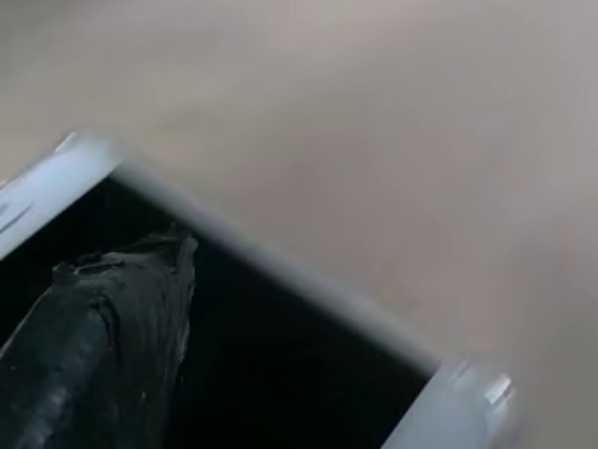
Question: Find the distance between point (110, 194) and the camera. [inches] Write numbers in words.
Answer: six inches

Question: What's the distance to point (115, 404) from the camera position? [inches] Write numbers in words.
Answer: three inches

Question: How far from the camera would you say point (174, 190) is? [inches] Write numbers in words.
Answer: six inches

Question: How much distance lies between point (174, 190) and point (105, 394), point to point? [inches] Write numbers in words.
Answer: four inches

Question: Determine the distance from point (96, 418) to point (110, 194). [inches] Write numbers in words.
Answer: four inches

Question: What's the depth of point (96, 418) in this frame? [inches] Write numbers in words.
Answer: three inches

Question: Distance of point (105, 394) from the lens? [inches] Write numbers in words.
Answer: three inches

